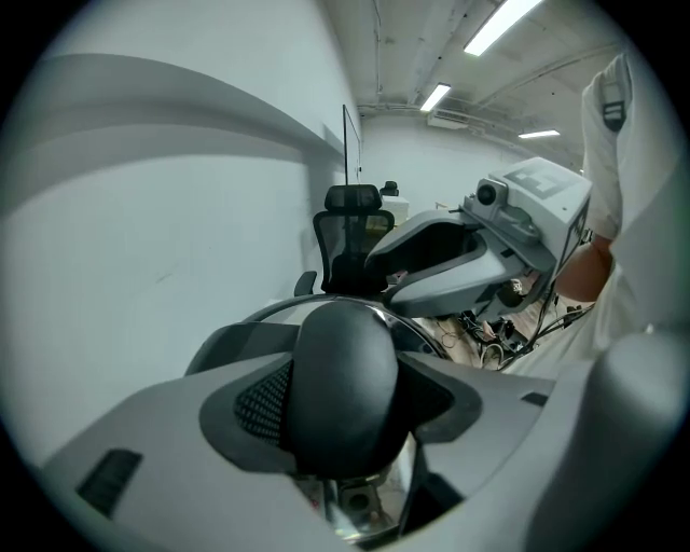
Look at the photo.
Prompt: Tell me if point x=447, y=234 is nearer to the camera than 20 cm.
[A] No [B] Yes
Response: B

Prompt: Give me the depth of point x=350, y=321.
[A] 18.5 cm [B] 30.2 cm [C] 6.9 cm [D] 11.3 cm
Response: D

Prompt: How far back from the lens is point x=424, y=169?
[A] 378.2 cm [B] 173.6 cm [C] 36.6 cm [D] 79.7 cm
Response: A

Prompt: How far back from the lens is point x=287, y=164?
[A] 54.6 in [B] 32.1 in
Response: B

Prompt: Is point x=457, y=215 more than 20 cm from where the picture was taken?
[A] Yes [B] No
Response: B

